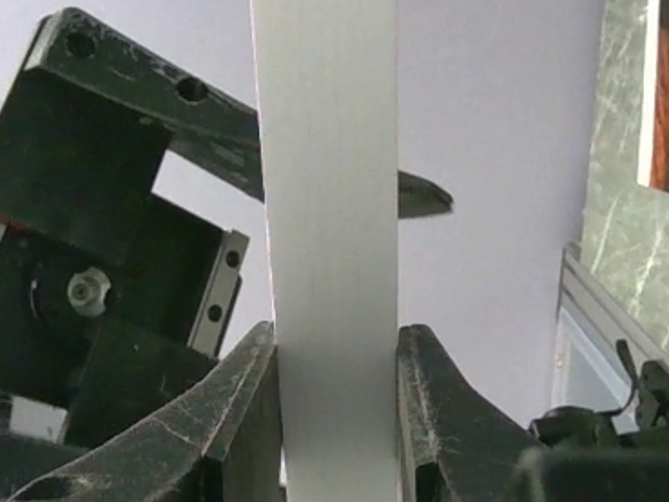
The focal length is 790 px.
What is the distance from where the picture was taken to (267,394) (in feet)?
0.376

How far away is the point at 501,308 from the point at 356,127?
2.532 ft

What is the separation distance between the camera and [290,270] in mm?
124

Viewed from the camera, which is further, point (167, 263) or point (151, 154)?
point (167, 263)

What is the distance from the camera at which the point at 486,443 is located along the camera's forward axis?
8.3cm

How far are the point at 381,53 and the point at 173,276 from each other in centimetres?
17.4

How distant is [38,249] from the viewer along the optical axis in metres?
0.236

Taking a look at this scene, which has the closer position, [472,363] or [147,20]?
[147,20]

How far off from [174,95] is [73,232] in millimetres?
50

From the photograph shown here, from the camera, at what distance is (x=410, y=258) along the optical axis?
32.12 inches

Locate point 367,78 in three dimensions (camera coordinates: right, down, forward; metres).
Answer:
(0.005, -0.025, 0.113)

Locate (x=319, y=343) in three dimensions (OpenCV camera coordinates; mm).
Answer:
(-2, 15, 128)

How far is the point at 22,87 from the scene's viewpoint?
0.739 feet

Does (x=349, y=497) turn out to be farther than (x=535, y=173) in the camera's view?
No

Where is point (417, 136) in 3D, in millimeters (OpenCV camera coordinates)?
(81, -110, 756)

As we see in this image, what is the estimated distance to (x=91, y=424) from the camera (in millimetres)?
233

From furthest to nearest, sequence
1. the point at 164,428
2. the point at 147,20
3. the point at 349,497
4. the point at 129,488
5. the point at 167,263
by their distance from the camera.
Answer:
the point at 147,20, the point at 167,263, the point at 349,497, the point at 164,428, the point at 129,488

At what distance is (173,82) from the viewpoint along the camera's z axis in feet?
0.760

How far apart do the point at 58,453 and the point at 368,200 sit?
0.422ft

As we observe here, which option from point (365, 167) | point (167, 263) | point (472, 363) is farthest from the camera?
point (472, 363)

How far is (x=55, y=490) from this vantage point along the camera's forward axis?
71 millimetres

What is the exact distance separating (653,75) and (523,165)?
7.35 inches

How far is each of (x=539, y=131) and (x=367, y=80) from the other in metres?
0.694
